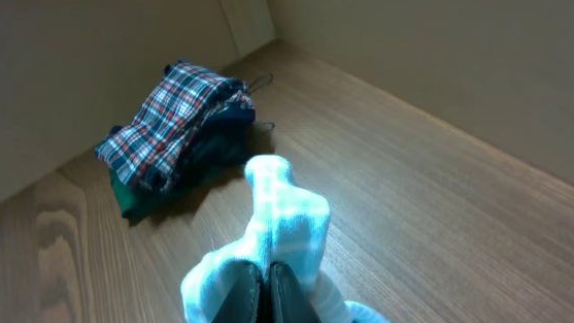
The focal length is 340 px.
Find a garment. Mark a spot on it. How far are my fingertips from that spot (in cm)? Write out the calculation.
Where the fingertips would meet: at (272, 278), depth ≈ 9.5 cm
Garment: at (195, 94), depth ≈ 52.1 cm
Ahead = object depth - fingertip depth = 52.1 - 9.5 = 42.6 cm
Right of the fingertips ≈ -12.1 cm
Down from the fingertips ≈ -13.0 cm
Straight-line distance = √(ahead² + right² + down²) = √(42.6² + (-12.1)² + (-13.0)²) = 46.2 cm
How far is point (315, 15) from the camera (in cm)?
64.8
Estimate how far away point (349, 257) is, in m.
0.412
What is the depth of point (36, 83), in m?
0.621
